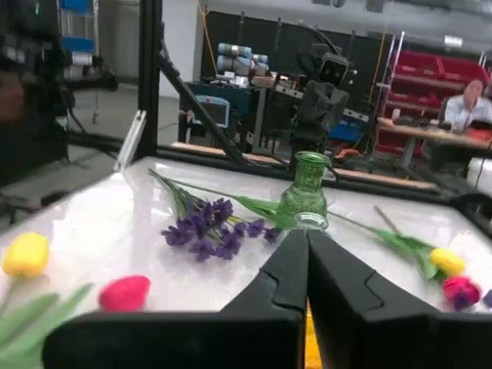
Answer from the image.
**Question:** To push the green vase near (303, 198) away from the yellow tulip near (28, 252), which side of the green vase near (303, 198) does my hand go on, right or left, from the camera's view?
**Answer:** left

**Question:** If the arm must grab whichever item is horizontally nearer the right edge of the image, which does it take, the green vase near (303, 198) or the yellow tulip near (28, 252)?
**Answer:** the green vase

